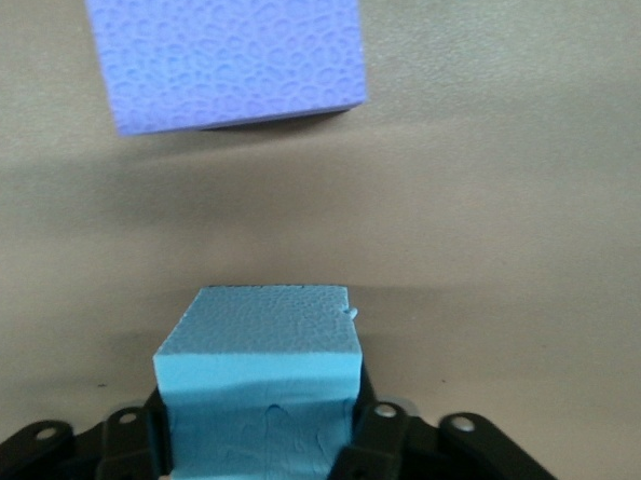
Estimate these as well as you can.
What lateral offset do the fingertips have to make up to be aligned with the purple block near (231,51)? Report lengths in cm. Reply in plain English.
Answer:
It's 0.4 cm left.
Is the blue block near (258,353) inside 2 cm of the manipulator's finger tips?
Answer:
No
